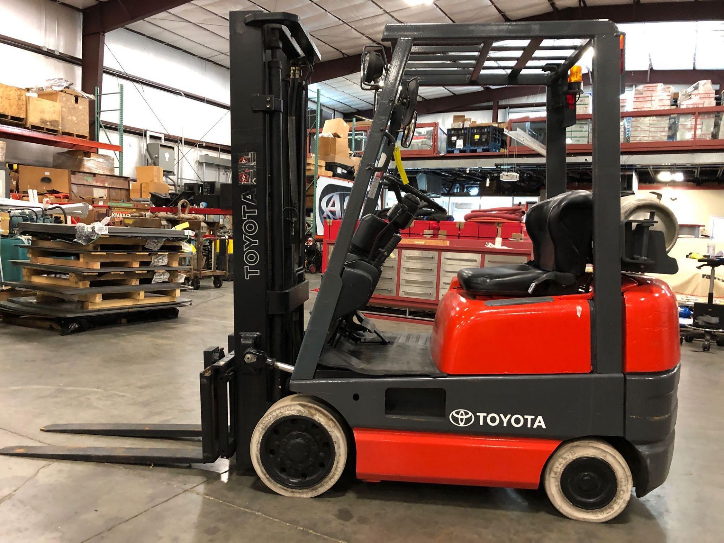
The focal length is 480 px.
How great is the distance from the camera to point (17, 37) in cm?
1247

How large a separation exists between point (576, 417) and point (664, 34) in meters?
17.7

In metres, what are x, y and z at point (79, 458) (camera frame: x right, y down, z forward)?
(-1.66, 1.10, 2.83)

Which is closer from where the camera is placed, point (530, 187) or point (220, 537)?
point (220, 537)

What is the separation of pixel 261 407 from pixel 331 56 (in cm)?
1793

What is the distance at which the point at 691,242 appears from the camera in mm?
10672

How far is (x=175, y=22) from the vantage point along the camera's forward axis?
15.2 meters

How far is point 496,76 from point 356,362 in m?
2.02

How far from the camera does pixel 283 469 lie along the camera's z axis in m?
2.52

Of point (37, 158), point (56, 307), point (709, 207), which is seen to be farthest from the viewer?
point (709, 207)

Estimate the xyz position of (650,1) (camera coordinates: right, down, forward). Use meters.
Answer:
(7.84, -7.35, 13.15)

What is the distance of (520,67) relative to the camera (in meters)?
2.97

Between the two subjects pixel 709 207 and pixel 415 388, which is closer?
pixel 415 388

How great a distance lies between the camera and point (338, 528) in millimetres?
2238

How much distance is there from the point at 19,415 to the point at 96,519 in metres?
1.80

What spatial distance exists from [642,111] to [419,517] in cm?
1263

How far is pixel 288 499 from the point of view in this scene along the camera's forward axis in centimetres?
248

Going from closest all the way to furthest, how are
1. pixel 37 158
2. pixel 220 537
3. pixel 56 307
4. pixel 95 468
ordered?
pixel 220 537, pixel 95 468, pixel 56 307, pixel 37 158

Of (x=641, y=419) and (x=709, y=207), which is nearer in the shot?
(x=641, y=419)

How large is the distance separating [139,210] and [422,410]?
1038 cm

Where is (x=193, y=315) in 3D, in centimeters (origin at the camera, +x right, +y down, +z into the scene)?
(-272, 71, 779)

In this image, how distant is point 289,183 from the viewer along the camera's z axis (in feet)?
9.36

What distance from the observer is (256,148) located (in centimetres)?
261
